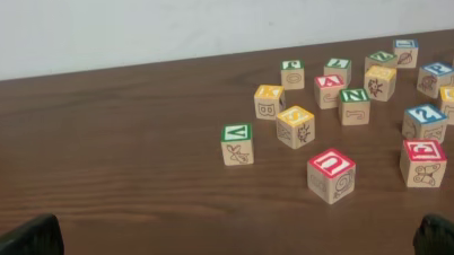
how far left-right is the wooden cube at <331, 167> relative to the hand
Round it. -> 8 cm right
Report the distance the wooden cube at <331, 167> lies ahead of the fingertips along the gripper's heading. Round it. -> ~19 cm
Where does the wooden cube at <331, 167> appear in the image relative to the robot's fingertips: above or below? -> above
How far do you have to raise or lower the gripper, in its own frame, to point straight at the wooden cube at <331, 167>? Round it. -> 11 cm down
